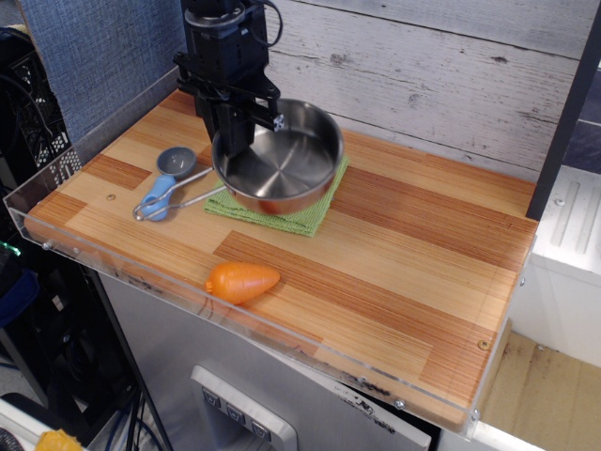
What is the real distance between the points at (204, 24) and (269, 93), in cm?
6.0
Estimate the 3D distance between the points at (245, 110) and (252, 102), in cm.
0.8
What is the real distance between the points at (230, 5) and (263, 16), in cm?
3.5
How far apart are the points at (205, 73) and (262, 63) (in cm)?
4.3
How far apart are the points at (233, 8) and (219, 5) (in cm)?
1.3
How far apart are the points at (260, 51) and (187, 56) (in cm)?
6.2
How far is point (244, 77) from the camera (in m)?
0.405
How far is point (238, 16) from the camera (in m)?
0.373
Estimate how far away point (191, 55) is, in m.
0.435
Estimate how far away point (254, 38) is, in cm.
40.1
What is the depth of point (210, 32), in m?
0.377
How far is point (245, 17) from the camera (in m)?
0.386
